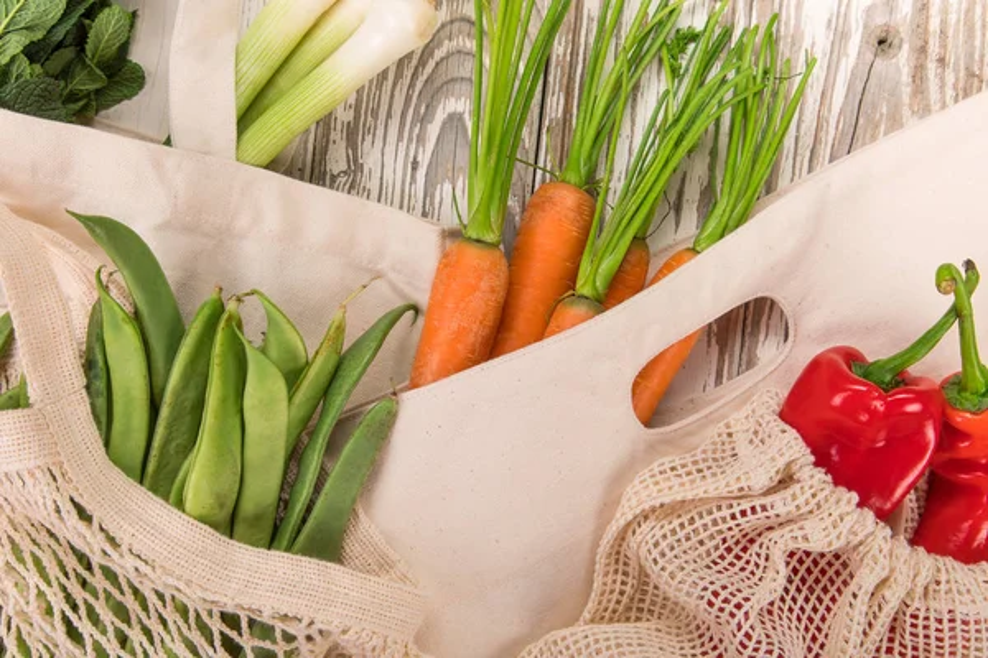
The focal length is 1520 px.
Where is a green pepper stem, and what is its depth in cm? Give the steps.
Pixel: (967, 328)
Opposite edges: (950, 264), (977, 395)
Size in pixels = √((977 - 950)² + (395 - 264)²) = 134 px
Physical size ≈ 5.6 cm
Depth = focal length · physical size / size in pixels = 1520 · 5.6 / 134 = 63.5 cm
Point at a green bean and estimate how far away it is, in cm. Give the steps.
Pixel: (328, 420)
Opposite edges: (272, 545), (404, 305)
Size in pixels = √((404 - 272)² + (545 - 305)²) = 274 px
Physical size ≈ 11.8 cm
Depth = focal length · physical size / size in pixels = 1520 · 11.8 / 274 = 65.5 cm
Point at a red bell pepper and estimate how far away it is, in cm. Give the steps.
Pixel: (870, 418)
Opposite edges: (860, 504), (972, 280)
Size in pixels = √((972 - 860)² + (504 - 280)²) = 250 px
Physical size ≈ 10.6 cm
Depth = focal length · physical size / size in pixels = 1520 · 10.6 / 250 = 64.4 cm
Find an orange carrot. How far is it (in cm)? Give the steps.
Pixel: (667, 357)
Opposite edges: (644, 423), (687, 247)
Size in pixels = √((687 - 644)² + (423 - 247)²) = 181 px
Physical size ≈ 8.3 cm
Depth = focal length · physical size / size in pixels = 1520 · 8.3 / 181 = 69.7 cm
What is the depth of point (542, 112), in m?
0.738
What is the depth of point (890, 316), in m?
0.680
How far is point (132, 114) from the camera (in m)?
0.757
